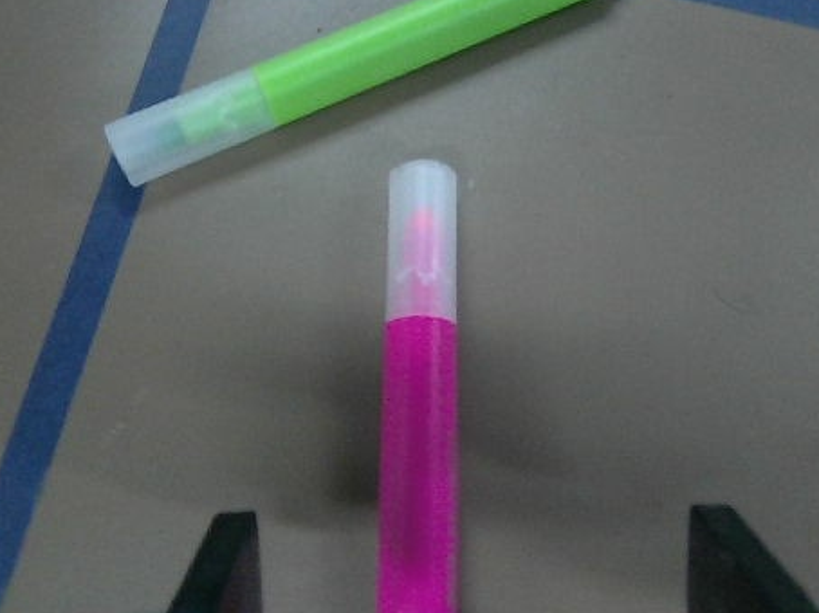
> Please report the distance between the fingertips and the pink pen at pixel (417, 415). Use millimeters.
26 millimeters
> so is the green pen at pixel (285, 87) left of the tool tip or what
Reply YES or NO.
YES
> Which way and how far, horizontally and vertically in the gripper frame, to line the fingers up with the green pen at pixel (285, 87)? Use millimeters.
39 millimeters to the left and 88 millimeters up
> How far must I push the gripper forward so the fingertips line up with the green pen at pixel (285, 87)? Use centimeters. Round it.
4 centimeters
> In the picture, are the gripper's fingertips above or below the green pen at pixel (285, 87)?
below
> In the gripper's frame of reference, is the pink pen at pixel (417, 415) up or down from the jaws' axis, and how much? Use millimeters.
21 millimeters up
